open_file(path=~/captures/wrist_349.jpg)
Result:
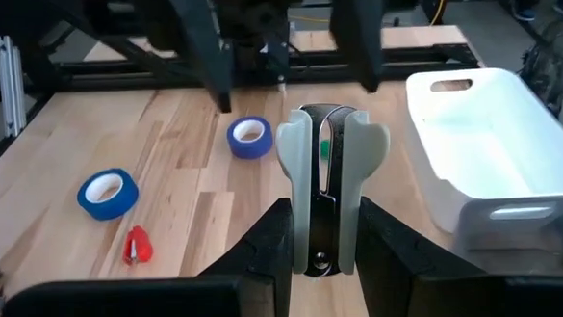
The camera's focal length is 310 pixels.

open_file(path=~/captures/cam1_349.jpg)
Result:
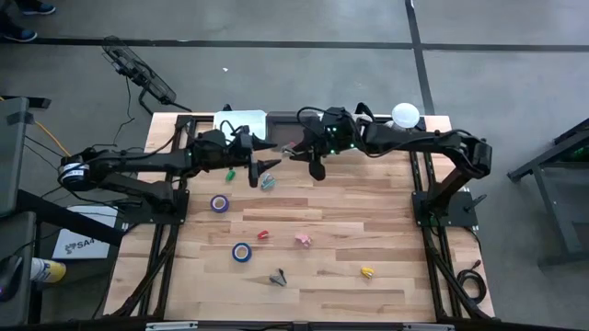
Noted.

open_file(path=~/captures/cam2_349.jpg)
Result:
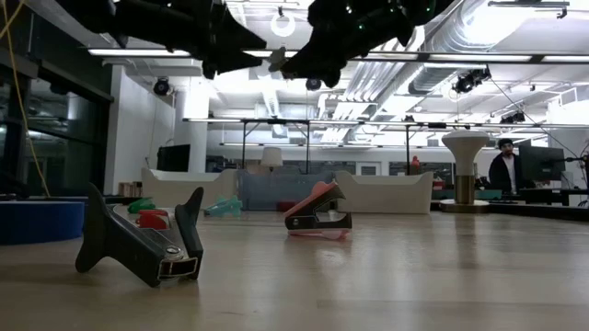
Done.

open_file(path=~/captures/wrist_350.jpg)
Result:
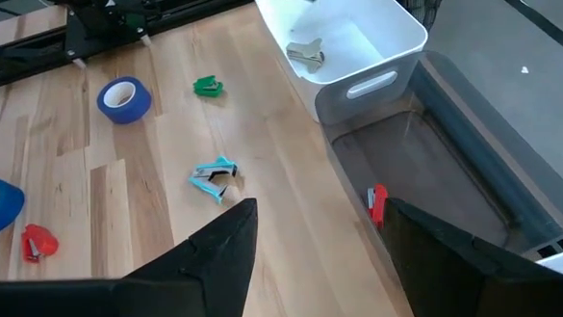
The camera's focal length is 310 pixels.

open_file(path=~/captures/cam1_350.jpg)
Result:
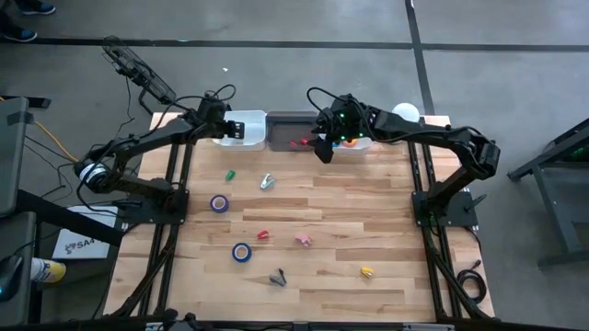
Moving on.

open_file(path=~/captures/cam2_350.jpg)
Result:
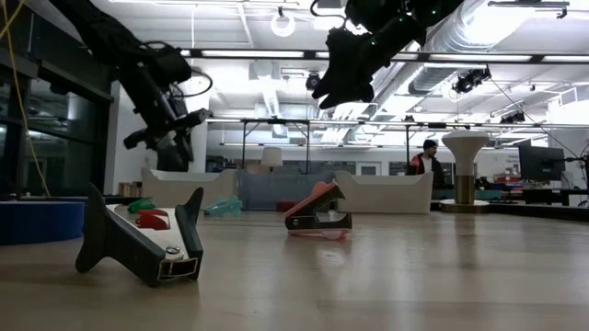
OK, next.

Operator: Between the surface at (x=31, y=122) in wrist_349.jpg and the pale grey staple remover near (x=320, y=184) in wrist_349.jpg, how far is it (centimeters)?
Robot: About 61.0 cm.
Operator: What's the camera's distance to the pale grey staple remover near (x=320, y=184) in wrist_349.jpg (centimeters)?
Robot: About 9.9 cm.
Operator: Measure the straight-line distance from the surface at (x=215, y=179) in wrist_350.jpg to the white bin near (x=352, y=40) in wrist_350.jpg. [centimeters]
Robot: About 26.8 cm.
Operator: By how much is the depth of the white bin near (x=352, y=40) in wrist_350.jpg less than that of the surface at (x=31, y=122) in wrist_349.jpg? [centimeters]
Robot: 9.8 cm.
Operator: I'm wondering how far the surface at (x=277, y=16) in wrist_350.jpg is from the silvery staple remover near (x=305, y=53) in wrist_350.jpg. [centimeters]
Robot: About 7.5 cm.
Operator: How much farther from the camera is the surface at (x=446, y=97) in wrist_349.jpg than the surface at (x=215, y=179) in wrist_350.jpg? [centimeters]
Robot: 6.2 cm.
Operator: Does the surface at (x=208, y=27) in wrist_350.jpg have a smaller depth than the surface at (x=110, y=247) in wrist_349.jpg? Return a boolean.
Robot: False
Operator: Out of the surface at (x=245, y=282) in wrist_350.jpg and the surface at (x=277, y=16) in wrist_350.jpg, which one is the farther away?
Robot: The surface at (x=277, y=16) in wrist_350.jpg.
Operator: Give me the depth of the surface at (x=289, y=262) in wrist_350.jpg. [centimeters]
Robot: About 29.8 cm.
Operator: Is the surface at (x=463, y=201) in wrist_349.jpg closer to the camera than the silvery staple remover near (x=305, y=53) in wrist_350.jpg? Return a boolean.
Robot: True
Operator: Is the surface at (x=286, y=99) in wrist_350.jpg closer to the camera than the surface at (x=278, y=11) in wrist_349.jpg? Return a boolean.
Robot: False
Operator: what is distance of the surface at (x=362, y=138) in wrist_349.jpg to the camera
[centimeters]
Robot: About 9.2 cm.
